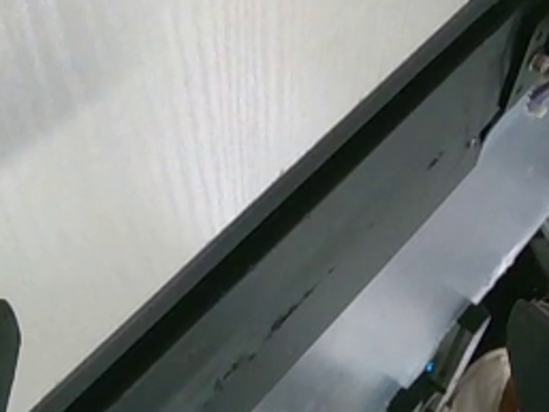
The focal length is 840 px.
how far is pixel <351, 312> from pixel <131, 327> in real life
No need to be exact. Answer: 9 inches
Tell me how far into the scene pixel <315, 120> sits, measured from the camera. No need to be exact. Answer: 11 inches
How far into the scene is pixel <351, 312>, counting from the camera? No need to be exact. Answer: 19 inches
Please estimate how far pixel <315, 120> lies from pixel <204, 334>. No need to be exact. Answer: 3 inches
